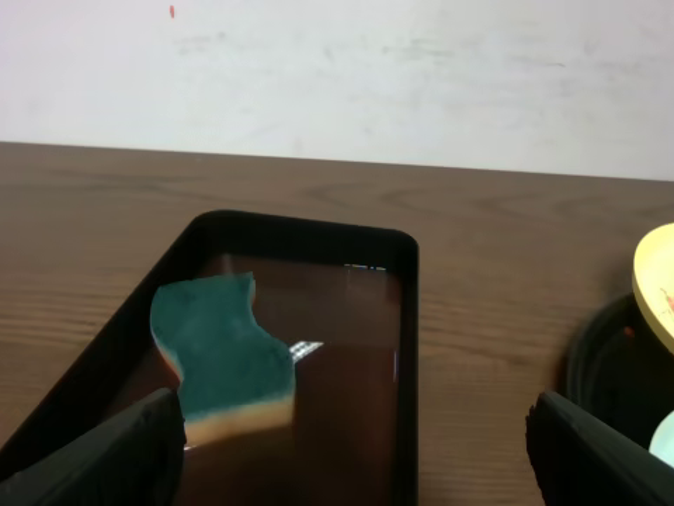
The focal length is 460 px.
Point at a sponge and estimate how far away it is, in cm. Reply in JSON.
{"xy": [230, 363], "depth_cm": 26.6}
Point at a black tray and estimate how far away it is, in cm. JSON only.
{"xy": [228, 232], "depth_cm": 39.3}
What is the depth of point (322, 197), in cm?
51.5
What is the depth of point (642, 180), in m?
0.619
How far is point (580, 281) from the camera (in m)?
0.414
